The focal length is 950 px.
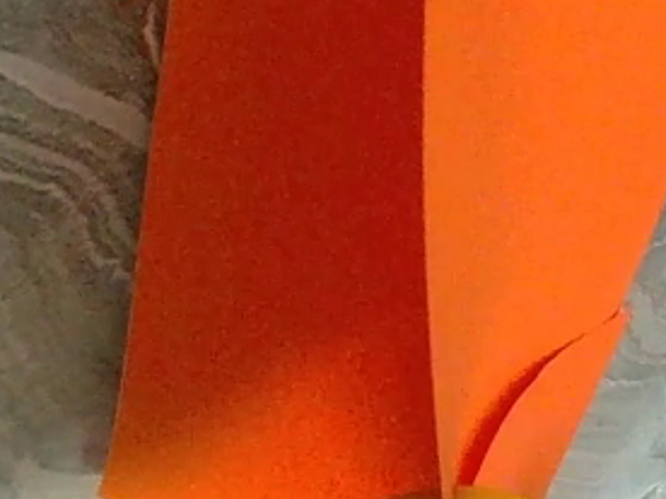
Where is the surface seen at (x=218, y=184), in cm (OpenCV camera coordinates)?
(-1.0, -0.6, 8.1)

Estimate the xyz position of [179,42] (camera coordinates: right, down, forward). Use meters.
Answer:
(-0.012, -0.017, 0.076)

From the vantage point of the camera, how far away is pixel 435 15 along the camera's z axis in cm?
8.5

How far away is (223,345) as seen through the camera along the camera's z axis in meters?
0.09

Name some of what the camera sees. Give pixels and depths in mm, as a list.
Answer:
- paper (471, 42): 90 mm

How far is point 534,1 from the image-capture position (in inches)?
3.72

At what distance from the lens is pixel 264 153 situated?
8.0cm

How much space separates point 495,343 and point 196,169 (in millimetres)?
56

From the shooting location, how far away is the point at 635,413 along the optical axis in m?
0.20

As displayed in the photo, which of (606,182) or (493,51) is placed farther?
(606,182)

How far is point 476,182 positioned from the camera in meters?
0.10

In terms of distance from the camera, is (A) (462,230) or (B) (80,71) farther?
(A) (462,230)

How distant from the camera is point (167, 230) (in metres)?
0.08

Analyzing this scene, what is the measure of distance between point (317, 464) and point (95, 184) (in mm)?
36

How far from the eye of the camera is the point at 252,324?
0.09 metres

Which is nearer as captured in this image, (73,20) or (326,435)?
(73,20)
